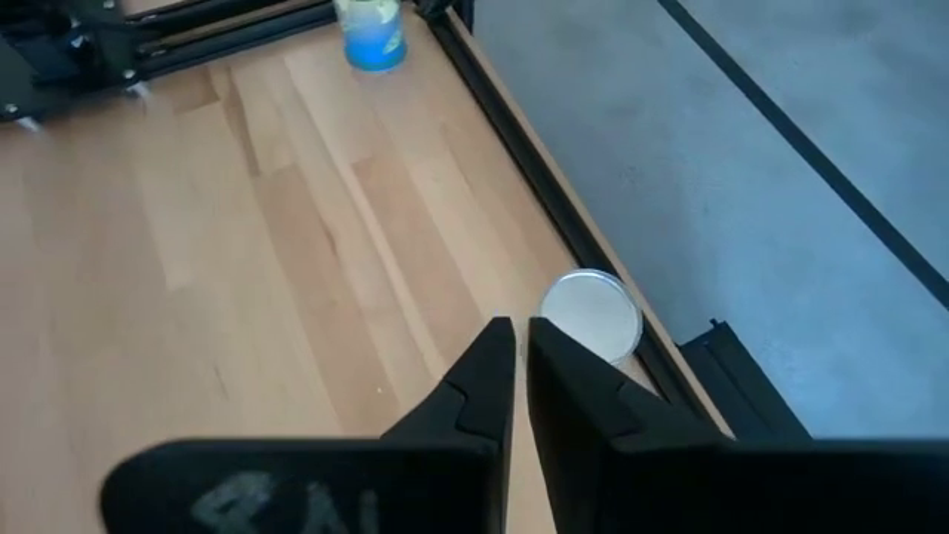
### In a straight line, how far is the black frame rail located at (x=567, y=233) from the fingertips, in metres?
0.342 m

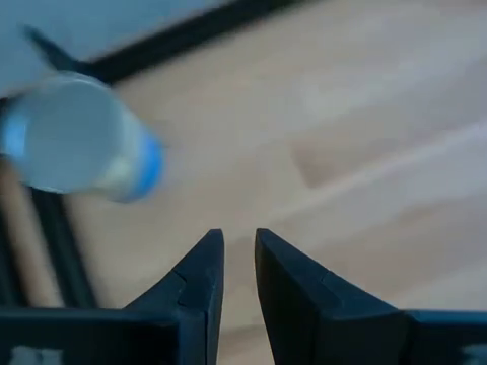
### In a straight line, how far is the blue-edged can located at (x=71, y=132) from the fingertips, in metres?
0.122 m

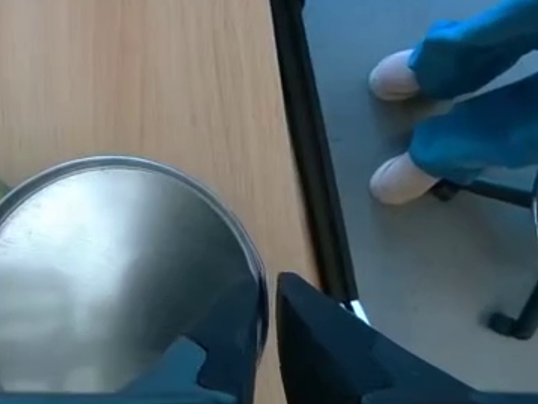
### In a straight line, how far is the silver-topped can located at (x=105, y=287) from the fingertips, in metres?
0.034 m

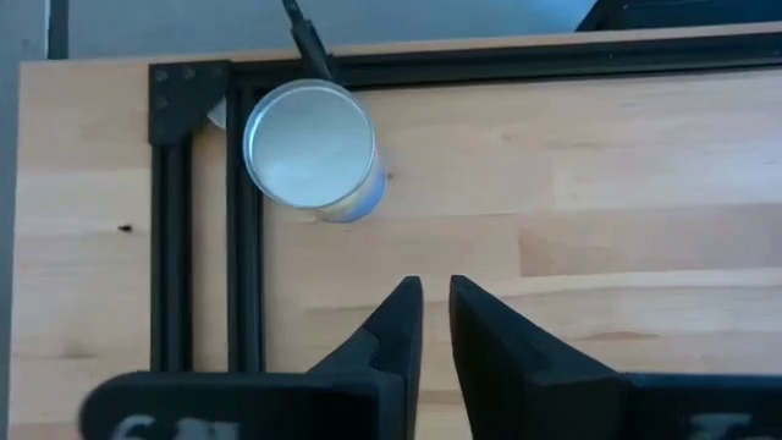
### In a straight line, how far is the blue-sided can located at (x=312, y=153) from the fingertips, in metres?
0.123 m

